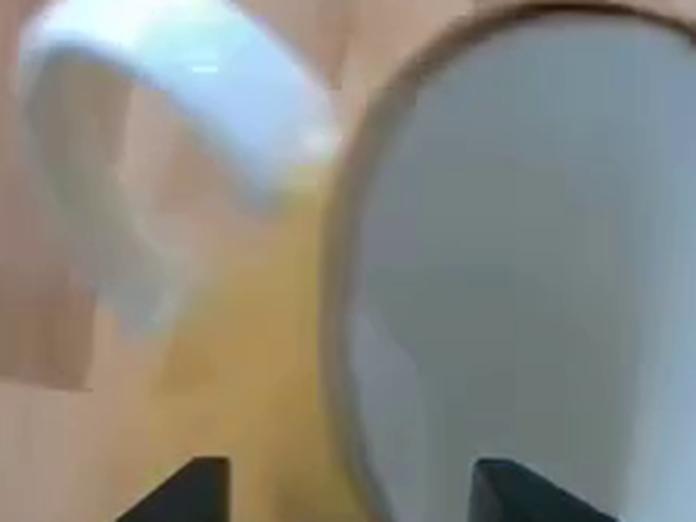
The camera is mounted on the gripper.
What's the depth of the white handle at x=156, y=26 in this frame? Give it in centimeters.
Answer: 12.1 centimeters
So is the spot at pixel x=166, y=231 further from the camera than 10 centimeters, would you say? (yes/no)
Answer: Yes
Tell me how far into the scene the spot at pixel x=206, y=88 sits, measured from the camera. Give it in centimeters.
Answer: 12.0 centimeters
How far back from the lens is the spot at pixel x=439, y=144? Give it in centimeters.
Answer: 12.4 centimeters
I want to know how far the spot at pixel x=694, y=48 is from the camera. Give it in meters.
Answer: 0.139 meters
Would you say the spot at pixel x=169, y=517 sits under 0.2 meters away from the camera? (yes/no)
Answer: Yes
